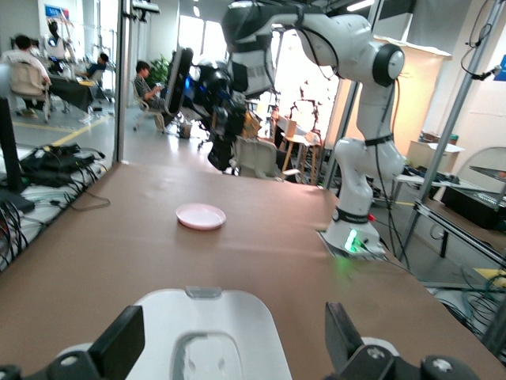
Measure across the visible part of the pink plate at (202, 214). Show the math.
True span ~ 18.4 cm
Edge pixels: (177, 216), (225, 216)
Span in the image = 225 - 177 = 48 px
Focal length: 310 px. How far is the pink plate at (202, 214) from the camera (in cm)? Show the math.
Depth = focal length * true span / span in the image = 310 * 18.4 / 48 = 118.8 cm
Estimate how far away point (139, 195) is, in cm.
126.6
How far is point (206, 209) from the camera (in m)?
1.22
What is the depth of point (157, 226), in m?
1.06
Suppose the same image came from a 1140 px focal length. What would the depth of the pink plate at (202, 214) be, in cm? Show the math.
Depth = focal length * true span / span in the image = 1140 * 18.4 / 48 = 437.0 cm
